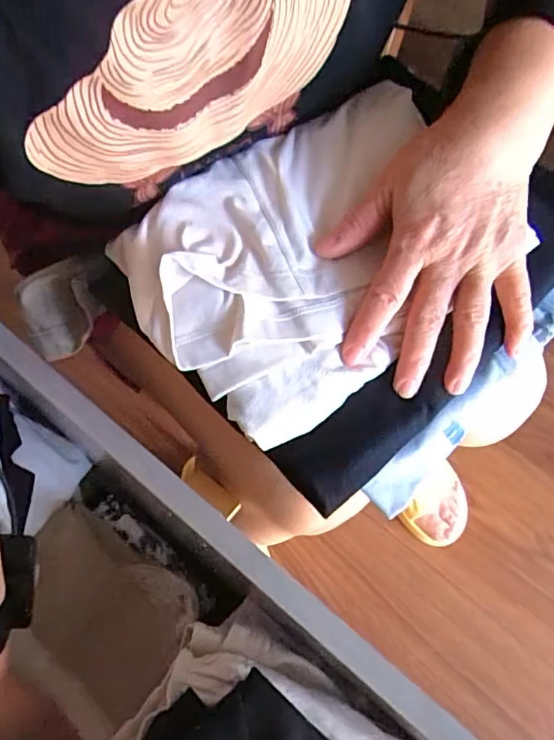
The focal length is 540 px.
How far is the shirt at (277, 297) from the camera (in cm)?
31.1
